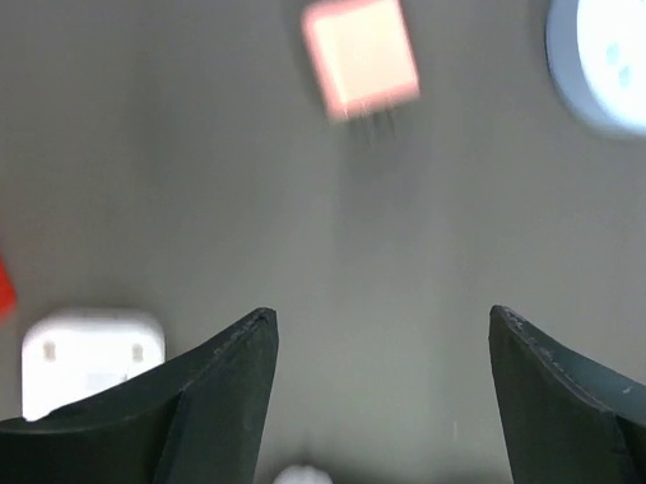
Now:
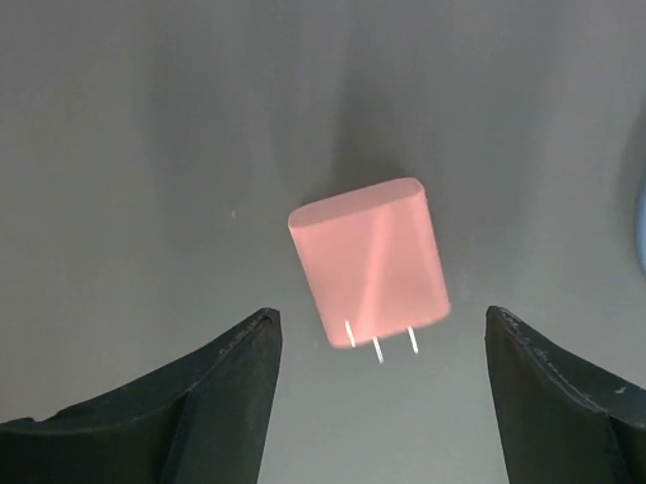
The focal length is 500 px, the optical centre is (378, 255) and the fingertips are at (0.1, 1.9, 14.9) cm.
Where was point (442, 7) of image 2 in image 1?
out of view
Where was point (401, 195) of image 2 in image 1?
out of view
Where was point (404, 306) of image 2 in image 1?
[384, 75]
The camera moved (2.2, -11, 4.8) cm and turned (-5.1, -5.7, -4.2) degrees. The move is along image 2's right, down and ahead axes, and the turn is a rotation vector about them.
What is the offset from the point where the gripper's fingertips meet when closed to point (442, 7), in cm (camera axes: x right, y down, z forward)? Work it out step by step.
Same point in image 1: out of view, so can't triangulate
Estimated depth ~ 15.2 cm
Right of the camera = (x - centre x) * depth / focal length = (442 - 378) * 15.2 / 500 = 1.9 cm
Down from the camera = (y - centre y) * depth / focal length = (7 - 255) * 15.2 / 500 = -7.5 cm
From the fingertips = (right, down, depth) - fingertips = (1.9, -7.5, 15.2) - (0.1, 1.9, 14.9) = (1.8, -9.4, 0.3) cm
Between the fingers? no
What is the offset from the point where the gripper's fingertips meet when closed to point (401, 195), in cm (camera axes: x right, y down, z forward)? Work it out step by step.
Same point in image 1: out of view, so can't triangulate
Estimated depth ~ 14.8 cm
Right of the camera = (x - centre x) * depth / focal length = (401 - 378) * 14.8 / 500 = 0.7 cm
Down from the camera = (y - centre y) * depth / focal length = (195 - 255) * 14.8 / 500 = -1.8 cm
From the fingertips = (right, down, depth) - fingertips = (0.7, -1.8, 14.8) - (0.1, 1.9, 14.9) = (0.6, -3.7, -0.1) cm
Between the fingers? no
